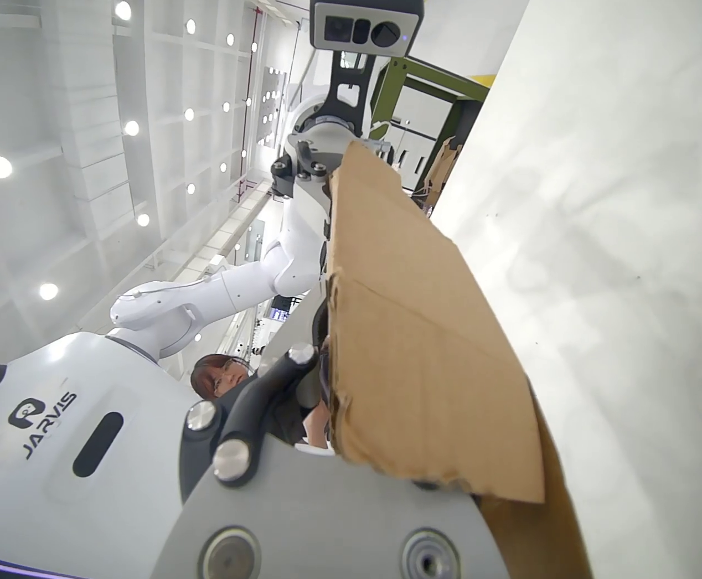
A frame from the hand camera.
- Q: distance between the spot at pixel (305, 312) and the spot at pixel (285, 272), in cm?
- 38.6 cm
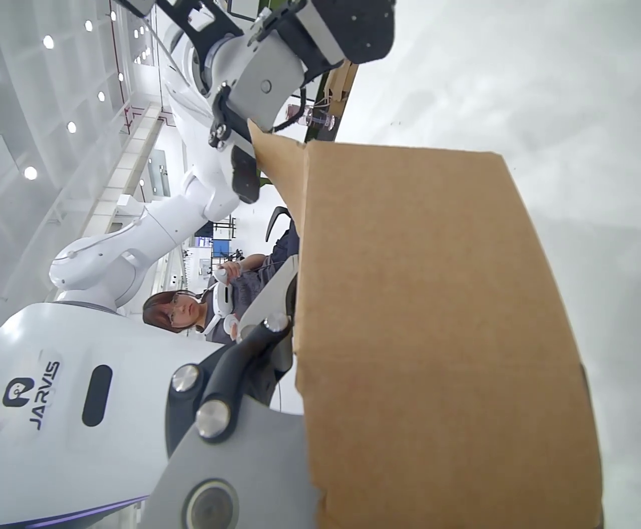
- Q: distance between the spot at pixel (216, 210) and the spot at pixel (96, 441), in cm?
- 37.0 cm
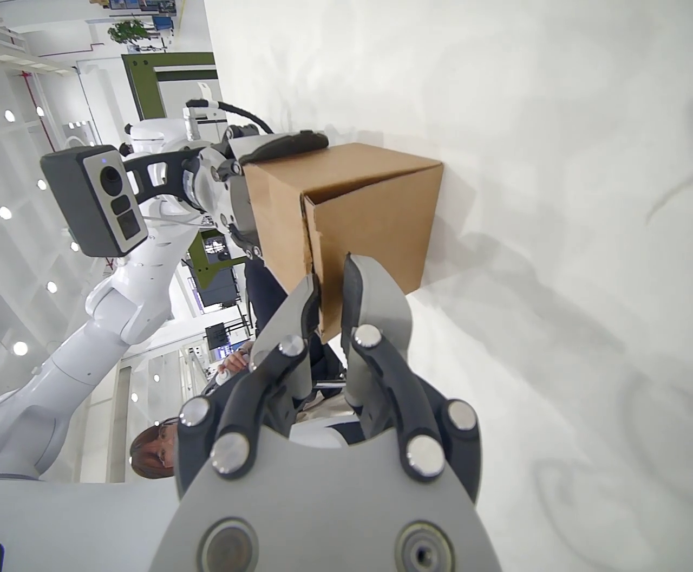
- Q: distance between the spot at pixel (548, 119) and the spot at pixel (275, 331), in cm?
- 12.2 cm
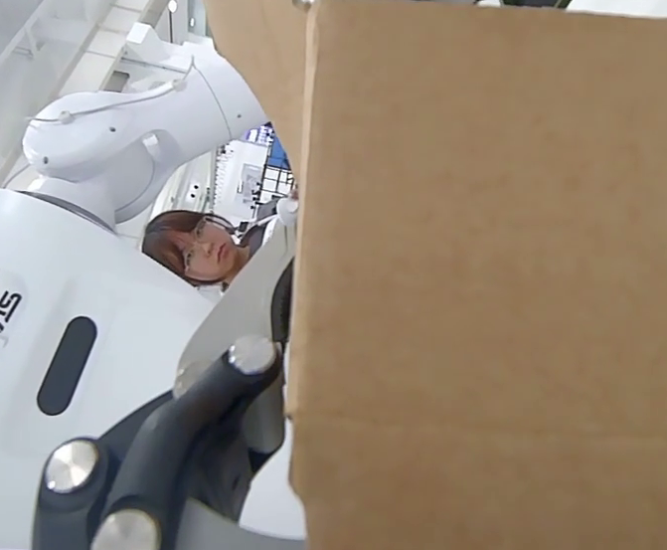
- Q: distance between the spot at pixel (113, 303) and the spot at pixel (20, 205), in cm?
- 12.2 cm
